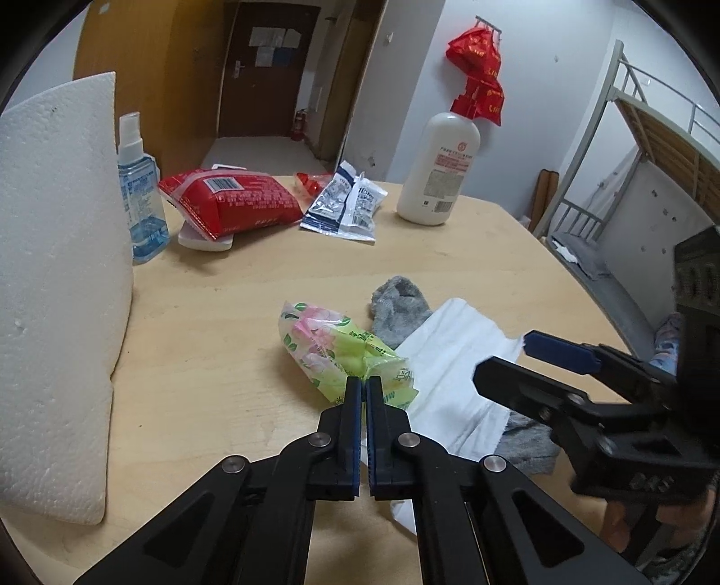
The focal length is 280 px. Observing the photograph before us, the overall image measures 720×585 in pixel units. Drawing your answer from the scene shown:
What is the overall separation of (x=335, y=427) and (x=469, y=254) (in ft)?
0.931

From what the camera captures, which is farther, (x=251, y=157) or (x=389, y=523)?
(x=251, y=157)

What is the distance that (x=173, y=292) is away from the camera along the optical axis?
17.3 centimetres

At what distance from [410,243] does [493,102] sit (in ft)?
5.087

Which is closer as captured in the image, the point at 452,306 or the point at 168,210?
the point at 452,306

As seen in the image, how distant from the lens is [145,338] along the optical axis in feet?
0.465

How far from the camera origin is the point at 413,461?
7.0 centimetres

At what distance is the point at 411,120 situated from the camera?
3.945 feet

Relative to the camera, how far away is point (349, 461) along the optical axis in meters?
0.072

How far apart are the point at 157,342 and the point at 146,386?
32 mm

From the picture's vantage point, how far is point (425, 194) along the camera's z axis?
29.5 centimetres

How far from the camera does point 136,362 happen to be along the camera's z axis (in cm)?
12.9

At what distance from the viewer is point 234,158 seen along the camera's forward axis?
89.31 inches

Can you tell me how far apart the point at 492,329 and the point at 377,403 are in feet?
0.379

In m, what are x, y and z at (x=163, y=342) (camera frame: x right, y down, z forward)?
(-0.128, 0.018, 0.145)

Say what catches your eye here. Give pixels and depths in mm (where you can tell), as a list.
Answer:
- white foam block [54, 288]
- white folded paper towel [450, 374]: 150 mm
- red wipes pack [234, 203]: 184 mm
- wooden table [216, 324]: 165 mm
- grey sock [398, 304]: 183 mm
- blue spray bottle [140, 189]: 149 mm

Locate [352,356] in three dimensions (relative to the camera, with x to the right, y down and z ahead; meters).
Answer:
(-0.004, 0.020, 0.130)

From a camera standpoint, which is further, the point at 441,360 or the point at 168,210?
the point at 168,210
